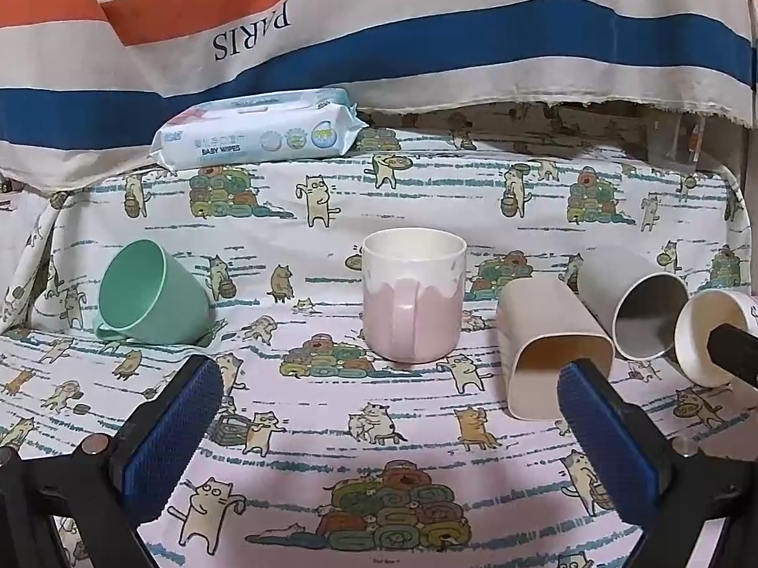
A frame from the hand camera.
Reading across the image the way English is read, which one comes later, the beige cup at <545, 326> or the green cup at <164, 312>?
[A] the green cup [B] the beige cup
[B]
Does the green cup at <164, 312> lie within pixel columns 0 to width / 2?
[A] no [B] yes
[B]
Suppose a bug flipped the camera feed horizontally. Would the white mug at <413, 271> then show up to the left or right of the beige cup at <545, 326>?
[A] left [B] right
[B]
